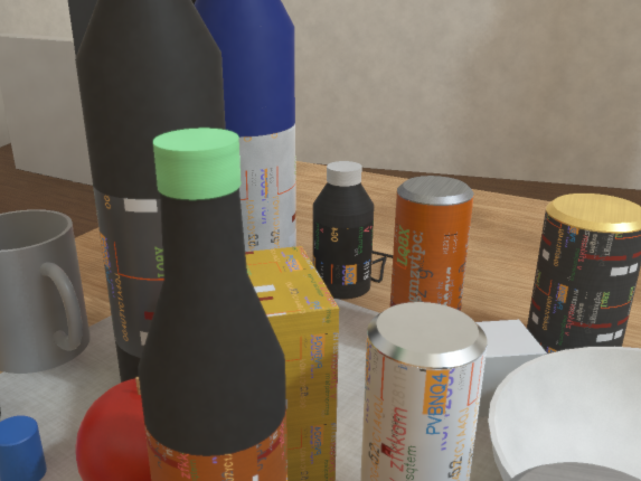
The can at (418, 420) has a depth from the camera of 296 mm.
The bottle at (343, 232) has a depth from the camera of 580 mm.
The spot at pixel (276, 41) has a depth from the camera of 509 mm.
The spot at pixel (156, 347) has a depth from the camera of 249 mm.
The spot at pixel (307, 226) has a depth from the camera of 764 mm.
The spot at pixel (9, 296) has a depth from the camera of 466 mm.
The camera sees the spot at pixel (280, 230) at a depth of 571 mm.
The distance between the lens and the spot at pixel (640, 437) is 422 mm.
